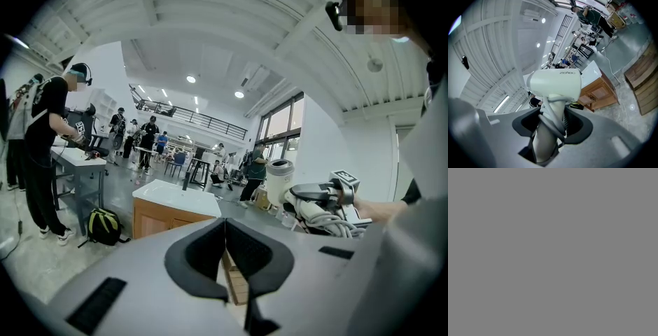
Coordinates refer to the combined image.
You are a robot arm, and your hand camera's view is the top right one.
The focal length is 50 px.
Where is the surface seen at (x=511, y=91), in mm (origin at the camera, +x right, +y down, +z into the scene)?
(-2434, 551, 2408)

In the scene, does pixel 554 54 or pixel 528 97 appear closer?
pixel 528 97

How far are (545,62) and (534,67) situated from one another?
2.329 metres

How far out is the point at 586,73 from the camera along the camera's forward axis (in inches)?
25.26

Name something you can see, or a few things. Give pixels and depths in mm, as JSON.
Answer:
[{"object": "dryer", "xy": [554, 85], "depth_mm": 97}]

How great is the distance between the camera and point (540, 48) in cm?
636.5

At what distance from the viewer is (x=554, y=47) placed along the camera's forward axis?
5.877m

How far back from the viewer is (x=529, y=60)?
650.1cm

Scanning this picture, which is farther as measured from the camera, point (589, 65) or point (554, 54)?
point (554, 54)

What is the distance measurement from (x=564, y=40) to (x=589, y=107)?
254.38 inches

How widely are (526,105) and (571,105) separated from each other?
495.1 centimetres

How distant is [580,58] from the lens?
142.34 inches

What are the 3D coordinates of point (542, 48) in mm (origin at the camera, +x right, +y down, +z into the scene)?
(-1409, -5099, 6520)

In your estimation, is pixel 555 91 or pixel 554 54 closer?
pixel 555 91

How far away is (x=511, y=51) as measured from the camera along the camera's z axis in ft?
3.691

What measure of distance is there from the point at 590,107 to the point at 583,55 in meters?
3.817

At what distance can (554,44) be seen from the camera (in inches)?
212.93

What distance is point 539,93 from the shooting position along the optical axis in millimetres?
109
